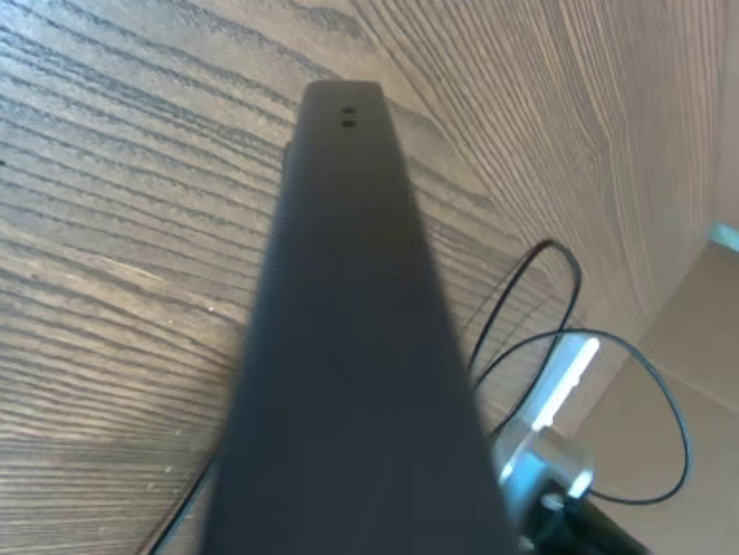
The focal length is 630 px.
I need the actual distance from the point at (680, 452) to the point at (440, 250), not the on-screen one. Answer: about 31.7 inches
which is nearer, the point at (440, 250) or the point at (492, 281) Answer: the point at (440, 250)
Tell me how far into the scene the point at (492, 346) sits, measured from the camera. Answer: about 20.9 inches
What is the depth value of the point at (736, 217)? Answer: about 36.6 inches
